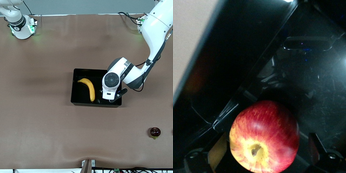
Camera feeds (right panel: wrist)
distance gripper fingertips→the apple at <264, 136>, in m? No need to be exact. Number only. 0.05
